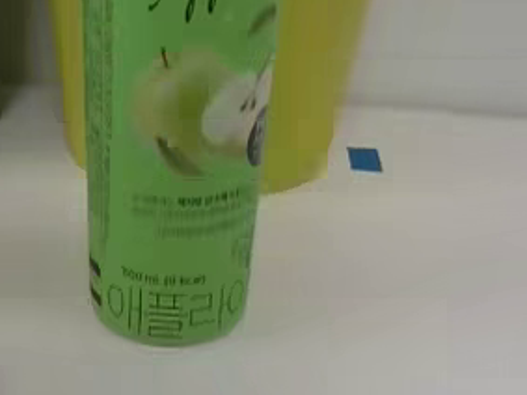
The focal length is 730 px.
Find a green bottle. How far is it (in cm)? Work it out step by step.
Position in the image: (183, 56)
Edges: (82, 24), (278, 24)
Apparent size = 278 − 82 = 196 px
True size ≈ 6.0 cm
Depth = focal length × true size / apparent size = 730 × 6.0 / 196 = 22.3 cm
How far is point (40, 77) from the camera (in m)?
0.521
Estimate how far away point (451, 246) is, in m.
0.356
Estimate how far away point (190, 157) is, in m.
0.233
